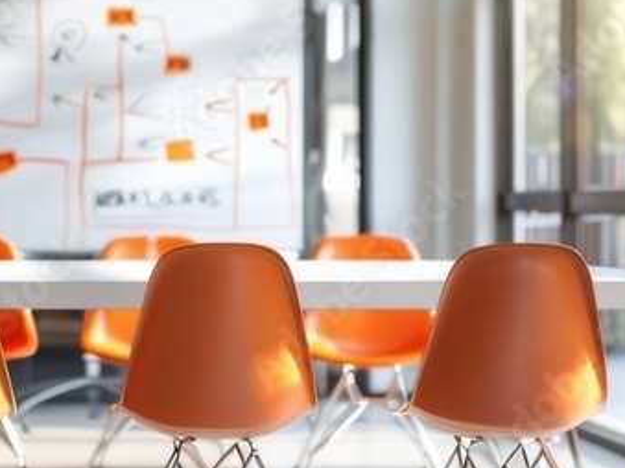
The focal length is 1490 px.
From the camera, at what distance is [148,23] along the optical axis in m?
6.97

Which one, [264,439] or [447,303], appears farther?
[264,439]

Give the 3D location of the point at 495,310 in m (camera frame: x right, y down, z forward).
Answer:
(0.43, 0.18, 3.58)

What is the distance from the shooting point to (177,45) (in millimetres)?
6992

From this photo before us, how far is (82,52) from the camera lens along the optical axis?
22.7 ft

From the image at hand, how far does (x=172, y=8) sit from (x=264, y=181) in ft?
3.02

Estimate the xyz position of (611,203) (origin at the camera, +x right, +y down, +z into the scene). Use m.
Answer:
(1.15, -0.12, 5.94)

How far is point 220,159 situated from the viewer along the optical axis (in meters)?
7.01

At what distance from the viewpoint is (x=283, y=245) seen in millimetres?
7053

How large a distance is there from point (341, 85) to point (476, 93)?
63 cm

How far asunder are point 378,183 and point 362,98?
16.4 inches

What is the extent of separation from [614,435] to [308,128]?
6.68ft

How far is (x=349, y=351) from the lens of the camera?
5297mm

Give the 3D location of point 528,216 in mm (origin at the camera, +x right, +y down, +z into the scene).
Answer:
(971, -79, 6939)

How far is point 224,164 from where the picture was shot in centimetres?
700

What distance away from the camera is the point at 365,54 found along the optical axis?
23.7 ft

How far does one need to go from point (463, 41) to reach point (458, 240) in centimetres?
95

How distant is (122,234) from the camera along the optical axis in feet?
23.0

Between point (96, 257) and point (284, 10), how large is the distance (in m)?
1.47
